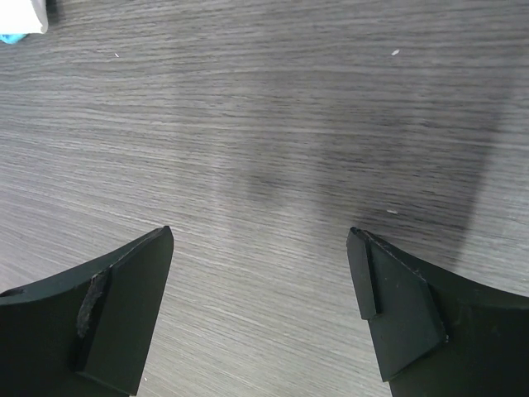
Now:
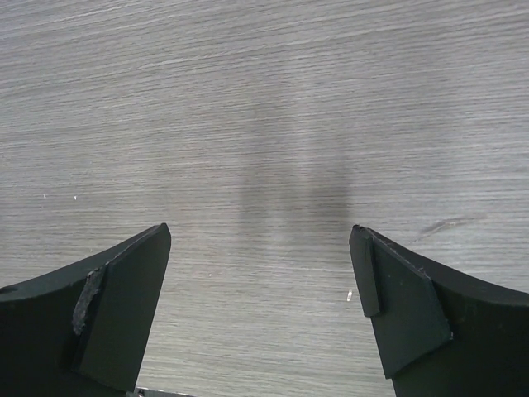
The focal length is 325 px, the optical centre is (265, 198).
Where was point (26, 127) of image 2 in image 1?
hidden
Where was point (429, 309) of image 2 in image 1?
on the gripper
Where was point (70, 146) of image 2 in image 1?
hidden
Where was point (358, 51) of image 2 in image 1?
out of view
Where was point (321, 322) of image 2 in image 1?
out of view
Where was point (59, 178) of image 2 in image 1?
hidden
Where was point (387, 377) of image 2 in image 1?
on the gripper
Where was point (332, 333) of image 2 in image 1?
out of view
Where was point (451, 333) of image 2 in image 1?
on the gripper
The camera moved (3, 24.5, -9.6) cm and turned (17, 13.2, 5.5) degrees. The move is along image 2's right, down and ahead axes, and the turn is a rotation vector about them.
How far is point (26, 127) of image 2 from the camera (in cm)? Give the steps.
In image 1: hidden, so can't triangulate
Estimated depth ~ 29.9 cm
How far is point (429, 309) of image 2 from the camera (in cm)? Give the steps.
In image 1: it moves with the camera, so can't triangulate
Estimated depth ~ 8.1 cm
